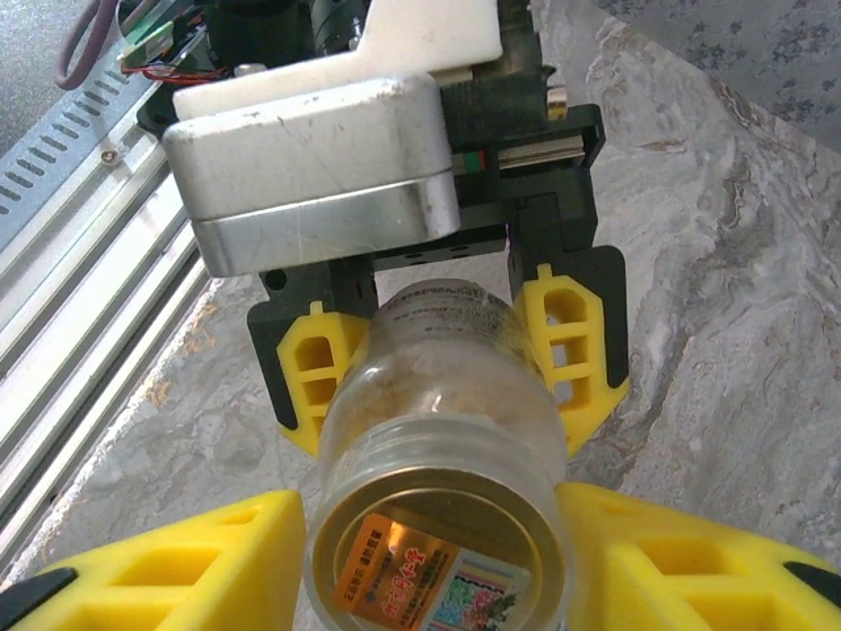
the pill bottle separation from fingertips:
2.1 cm
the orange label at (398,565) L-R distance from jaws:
left by 0.5 cm
